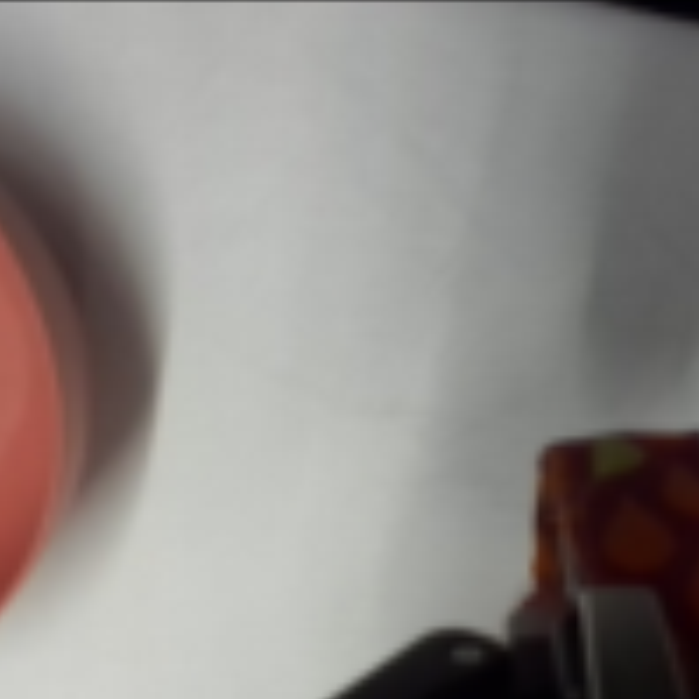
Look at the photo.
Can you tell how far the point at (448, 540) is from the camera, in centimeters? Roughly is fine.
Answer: That's 27 centimeters.
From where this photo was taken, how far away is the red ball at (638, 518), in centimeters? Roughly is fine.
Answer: The depth is 12 centimeters.
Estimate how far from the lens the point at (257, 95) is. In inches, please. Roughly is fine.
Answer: 10 inches from the camera.
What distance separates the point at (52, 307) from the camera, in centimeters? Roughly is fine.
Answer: The camera is 23 centimeters from the point at (52, 307).
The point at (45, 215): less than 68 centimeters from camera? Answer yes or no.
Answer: yes
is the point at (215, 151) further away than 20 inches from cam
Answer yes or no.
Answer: no
